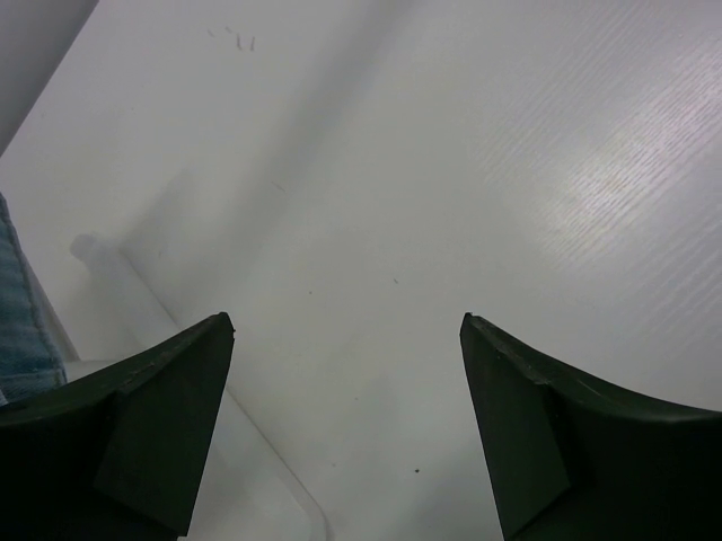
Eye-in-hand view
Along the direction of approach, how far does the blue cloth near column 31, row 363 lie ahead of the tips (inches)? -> Roughly 0.2 inches.
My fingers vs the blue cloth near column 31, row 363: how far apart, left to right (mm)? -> Left 130 millimetres.
